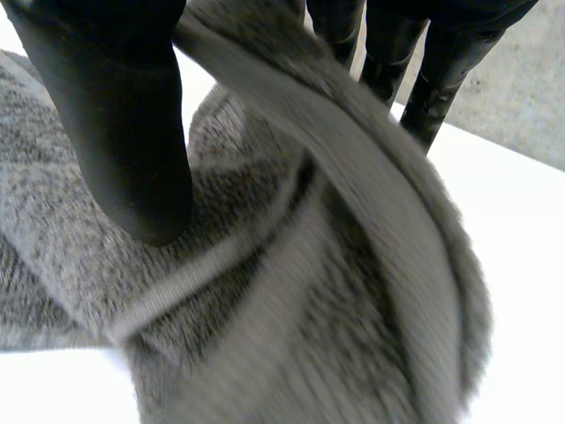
Measure how far pixel (467, 124) and pixel (522, 180) are from each other. Report lengths in inches. 6.5 inches
pixel (557, 82) or pixel (467, 124) nearer to camera pixel (557, 82)
How far does the camera sit from pixel (478, 140)? Report lengths in inches. 22.8 inches
